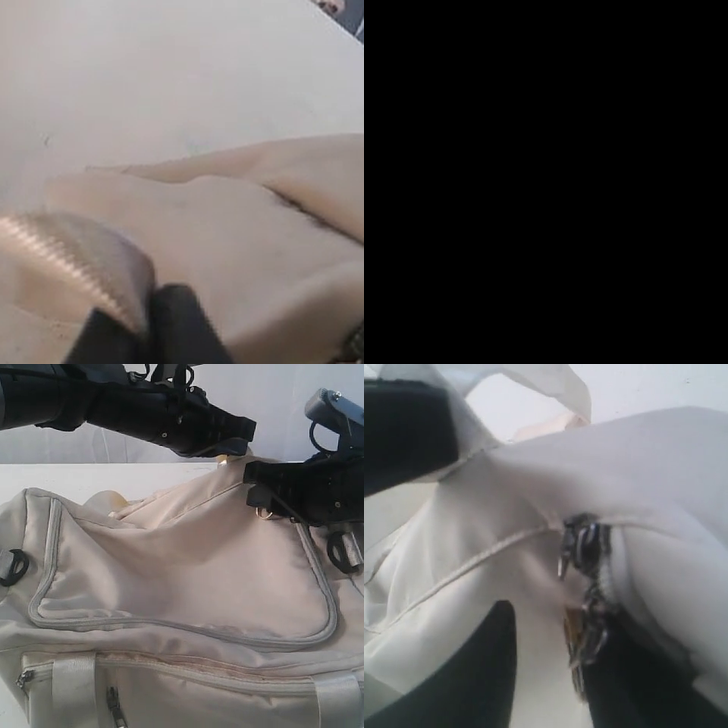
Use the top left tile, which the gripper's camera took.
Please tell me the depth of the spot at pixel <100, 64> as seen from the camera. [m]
~0.587 m
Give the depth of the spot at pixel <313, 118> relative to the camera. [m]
~0.649 m
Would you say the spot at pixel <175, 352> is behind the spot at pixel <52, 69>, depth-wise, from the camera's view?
no
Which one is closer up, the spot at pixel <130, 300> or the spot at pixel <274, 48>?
the spot at pixel <130, 300>
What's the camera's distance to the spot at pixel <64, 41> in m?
~0.589 m
